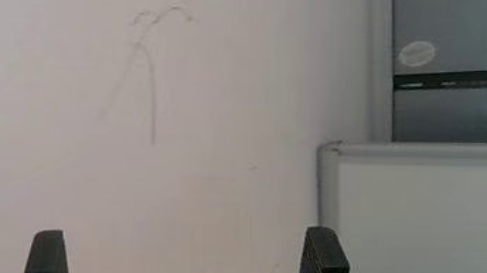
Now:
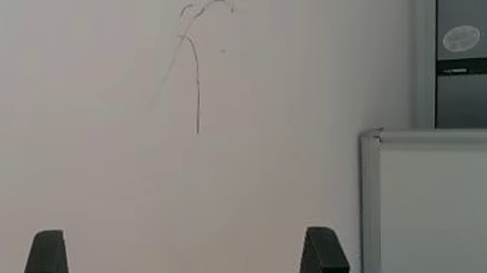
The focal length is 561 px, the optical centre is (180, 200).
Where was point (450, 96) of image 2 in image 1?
[407, 110]
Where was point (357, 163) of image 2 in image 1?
[315, 175]
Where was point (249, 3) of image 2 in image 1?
[207, 12]
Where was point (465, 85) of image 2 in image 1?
[422, 99]
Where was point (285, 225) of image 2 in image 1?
[243, 238]
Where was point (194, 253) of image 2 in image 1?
[149, 267]
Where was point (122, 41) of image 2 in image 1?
[73, 47]
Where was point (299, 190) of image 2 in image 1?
[257, 202]
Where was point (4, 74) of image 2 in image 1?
out of view
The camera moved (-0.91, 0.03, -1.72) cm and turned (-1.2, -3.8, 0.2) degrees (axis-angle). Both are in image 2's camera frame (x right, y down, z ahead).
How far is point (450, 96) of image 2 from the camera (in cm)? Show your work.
In image 1: (407, 110)
Lens distortion: small
Corrected for the turn = (407, 110) rotated by (1.2, 3.8, -0.2) degrees = (452, 94)
Parallax in x = 452 - 450 = 2 px, too small to triangulate
Estimated depth ≈ 112.5 cm
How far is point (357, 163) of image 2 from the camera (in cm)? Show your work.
In image 1: (315, 175)
Lens distortion: small
Corrected for the turn = (315, 175) rotated by (1.2, 3.8, -0.2) degrees = (355, 162)
Parallax in x = 355 - 357 = -2 px, too small to triangulate
Estimated depth ≈ 96.4 cm
